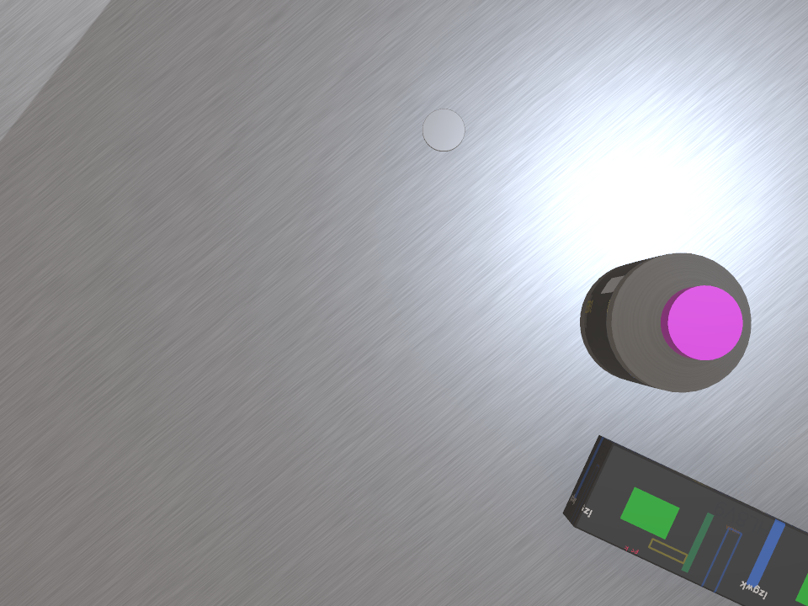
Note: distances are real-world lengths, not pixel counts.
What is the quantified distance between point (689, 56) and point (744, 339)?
17.2 centimetres

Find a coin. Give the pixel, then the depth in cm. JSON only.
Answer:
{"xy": [443, 130], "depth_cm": 57.7}

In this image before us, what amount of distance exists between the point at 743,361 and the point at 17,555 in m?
0.39

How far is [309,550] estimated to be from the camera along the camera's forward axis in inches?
22.69

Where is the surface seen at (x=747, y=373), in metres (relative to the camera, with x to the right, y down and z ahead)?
(0.176, 0.036, 0.578)

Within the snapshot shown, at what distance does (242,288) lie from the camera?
578 mm

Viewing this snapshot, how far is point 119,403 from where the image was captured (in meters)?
0.58

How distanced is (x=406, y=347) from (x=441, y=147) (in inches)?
4.09

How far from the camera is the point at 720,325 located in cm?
45.1

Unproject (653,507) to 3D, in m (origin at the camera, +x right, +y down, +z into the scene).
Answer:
(0.119, 0.097, 0.537)

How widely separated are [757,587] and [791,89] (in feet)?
0.82

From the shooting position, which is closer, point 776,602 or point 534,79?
point 776,602

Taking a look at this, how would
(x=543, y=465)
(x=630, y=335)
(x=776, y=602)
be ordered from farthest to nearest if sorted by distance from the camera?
(x=543, y=465) > (x=776, y=602) > (x=630, y=335)

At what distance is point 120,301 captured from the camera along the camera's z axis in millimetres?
578

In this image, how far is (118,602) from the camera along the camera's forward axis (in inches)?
22.67

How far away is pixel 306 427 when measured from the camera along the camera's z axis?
1.894ft

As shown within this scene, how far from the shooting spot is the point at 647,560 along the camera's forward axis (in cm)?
53.6
